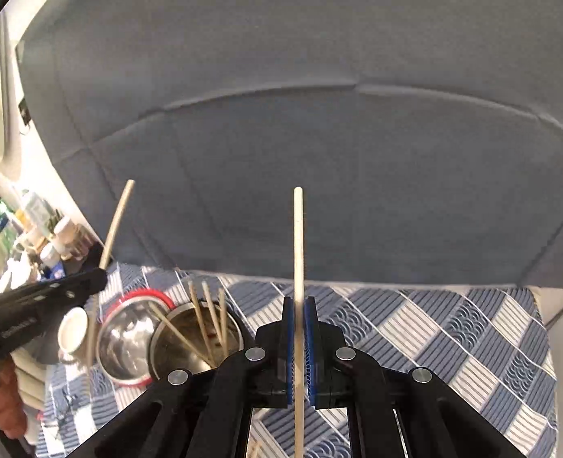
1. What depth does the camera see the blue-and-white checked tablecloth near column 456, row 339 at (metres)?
around 0.292 m
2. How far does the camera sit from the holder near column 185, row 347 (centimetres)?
around 23.2 cm
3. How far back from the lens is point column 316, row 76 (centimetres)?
around 19.4 cm
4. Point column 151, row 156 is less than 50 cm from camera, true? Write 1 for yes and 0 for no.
1
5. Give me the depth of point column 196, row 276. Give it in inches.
around 18.6 in
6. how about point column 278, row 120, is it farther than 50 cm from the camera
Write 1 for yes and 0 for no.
0
